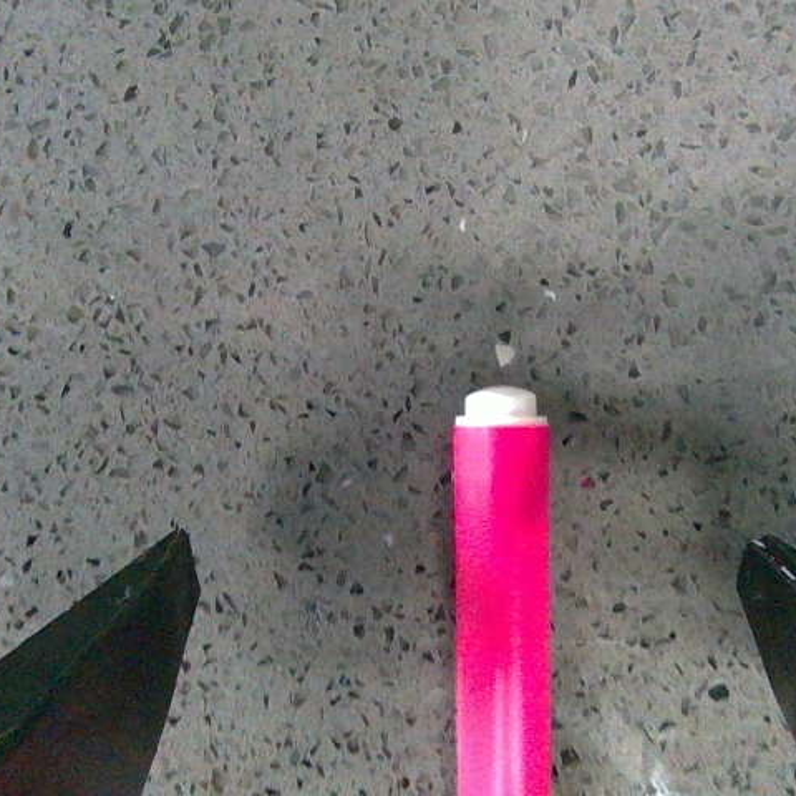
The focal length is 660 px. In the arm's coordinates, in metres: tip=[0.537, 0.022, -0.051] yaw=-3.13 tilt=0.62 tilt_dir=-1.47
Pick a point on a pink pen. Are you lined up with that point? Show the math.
Pink pen: at (499, 431)
Spot straight below the gripper: (455, 553)
Gap right in the picture ~ 0.006 m
Gap up in the picture ~ 0.018 m
Picture right, in the arm's axes = (cos(yaw), sin(yaw)) = (cos(-3.13), sin(-3.13)) = (-1.000, -0.012)
Picture up, in the arm's axes = (-sin(yaw), cos(yaw)) = (0.012, -1.000)
Move = gap right * picture right + gap up * picture up = 0.006 * (-1.000, -0.012) + 0.018 * (0.012, -1.000) = (-0.006, -0.018) m
New position = tip + move = (0.537, 0.022) + (-0.006, -0.018) = (0.531, 0.004) m
Distance to move = sqrt((-0.006)**2 + (-0.018)**2) = 0.019 m
Lined up (within 0.02 m)? 0.019 < 0.02, so yes
